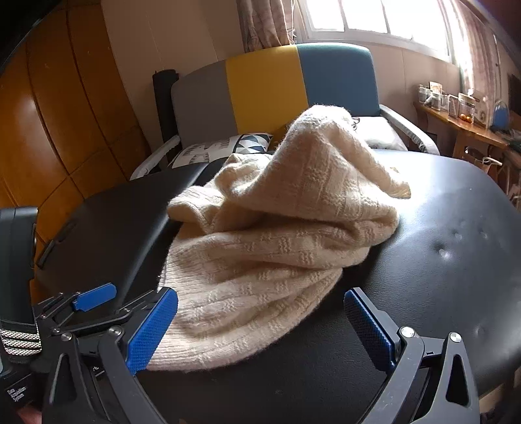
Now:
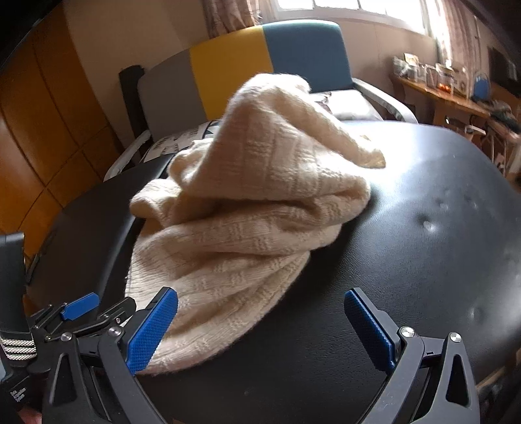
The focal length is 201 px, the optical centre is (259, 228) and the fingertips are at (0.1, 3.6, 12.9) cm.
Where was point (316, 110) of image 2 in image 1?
[361, 145]
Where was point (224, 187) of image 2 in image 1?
[280, 204]
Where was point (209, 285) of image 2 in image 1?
[255, 290]
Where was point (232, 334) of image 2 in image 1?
[272, 336]
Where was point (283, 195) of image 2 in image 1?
[331, 217]
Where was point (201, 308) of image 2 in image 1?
[243, 311]
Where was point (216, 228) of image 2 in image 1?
[265, 240]
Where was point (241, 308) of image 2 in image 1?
[281, 314]
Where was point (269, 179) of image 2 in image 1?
[322, 203]
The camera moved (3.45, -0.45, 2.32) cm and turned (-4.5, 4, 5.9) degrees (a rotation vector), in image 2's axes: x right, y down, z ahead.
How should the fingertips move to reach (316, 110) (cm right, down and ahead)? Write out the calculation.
Match in image 1: (361, 145)
Lens distortion: too large to triangulate
Estimated depth ≈ 15.6 cm
Right of the camera ≈ 5.3 cm
Down from the camera ≈ -10.9 cm
From the fingertips = (right, down, depth) − fingertips = (5.3, -10.9, 15.6) − (0.1, 3.6, 12.9) = (5.2, -14.5, 2.7) cm
Between the fingers? no
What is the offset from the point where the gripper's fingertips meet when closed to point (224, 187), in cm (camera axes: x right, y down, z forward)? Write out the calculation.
Match in image 1: (280, 204)
Lens distortion: small
Without the rotation = (280, 204) rotated by (4.5, -4, -5.9) degrees = (263, 187)
Shift in x = 263 − 224 = 39 px
Pixels from centre = 263 − 259 = 4 px
Depth = (focal length × move right − pixels from centre × move ahead) ÷ shift = (201 × 3.45 − 4 × 2.32) ÷ 39 = (693.45 − 9.28) ÷ 39 = 684.17 ÷ 39 = 17.5 cm
Right of the camera = (x − centre x) × depth ÷ focal length = (224 − 259) × 17.5 ÷ 201 = -3.0 cm
Down from the camera = (y − centre y) × depth ÷ focal length = (187 − 228) × 17.5 ÷ 201 = -3.6 cm
From the fingertips = (right, down, depth) − fingertips = (-3.0, -3.6, 17.5) − (0.1, 3.6, 12.9) = (-3.1, -7.2, 4.6) cm
Between the fingers? no
